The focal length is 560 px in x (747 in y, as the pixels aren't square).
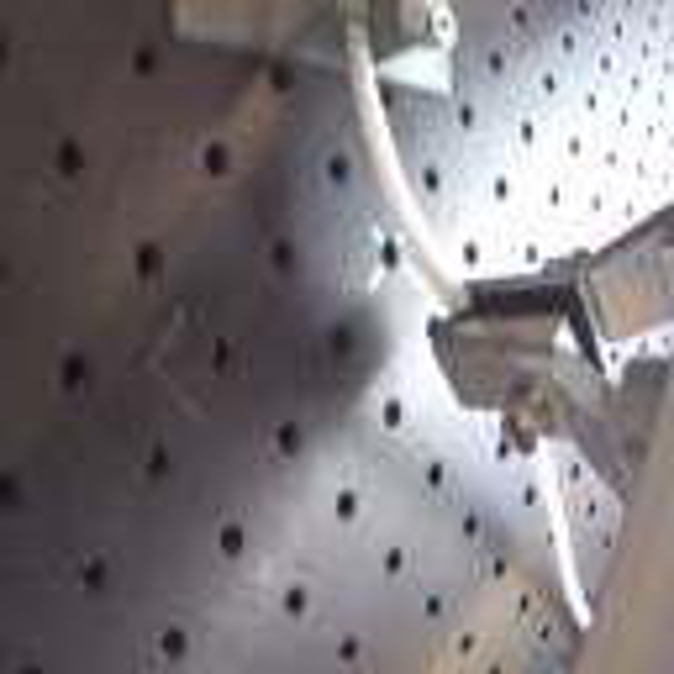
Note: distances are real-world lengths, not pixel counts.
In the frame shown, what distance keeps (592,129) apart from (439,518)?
0.149m

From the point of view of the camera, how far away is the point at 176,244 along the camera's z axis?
12.3cm

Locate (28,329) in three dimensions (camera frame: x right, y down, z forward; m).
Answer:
(-0.066, -0.002, 0.104)

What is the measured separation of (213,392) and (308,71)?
0.067 meters

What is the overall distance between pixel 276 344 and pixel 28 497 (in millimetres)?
66

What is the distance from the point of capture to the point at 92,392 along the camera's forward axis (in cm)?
11.3

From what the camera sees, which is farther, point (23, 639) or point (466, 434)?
point (466, 434)

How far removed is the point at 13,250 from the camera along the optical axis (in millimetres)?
101

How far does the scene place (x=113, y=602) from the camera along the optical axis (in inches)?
4.59

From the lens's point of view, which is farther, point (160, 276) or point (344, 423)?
point (344, 423)

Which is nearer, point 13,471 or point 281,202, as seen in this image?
point 13,471

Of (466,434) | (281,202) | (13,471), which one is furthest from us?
(466,434)

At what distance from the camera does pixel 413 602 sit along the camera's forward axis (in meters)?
0.173

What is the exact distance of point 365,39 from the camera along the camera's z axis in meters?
0.134

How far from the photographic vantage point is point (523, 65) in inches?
7.63

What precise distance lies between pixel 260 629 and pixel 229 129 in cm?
9.8

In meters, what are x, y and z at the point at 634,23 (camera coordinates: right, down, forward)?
(0.158, -0.129, 0.253)

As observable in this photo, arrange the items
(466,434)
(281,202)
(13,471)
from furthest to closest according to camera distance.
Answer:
(466,434), (281,202), (13,471)

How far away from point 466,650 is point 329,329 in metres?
0.112

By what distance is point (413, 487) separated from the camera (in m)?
0.169

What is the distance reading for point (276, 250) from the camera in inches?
5.77

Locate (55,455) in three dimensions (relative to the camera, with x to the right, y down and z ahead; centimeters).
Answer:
(-6.2, 1.9, 10.8)
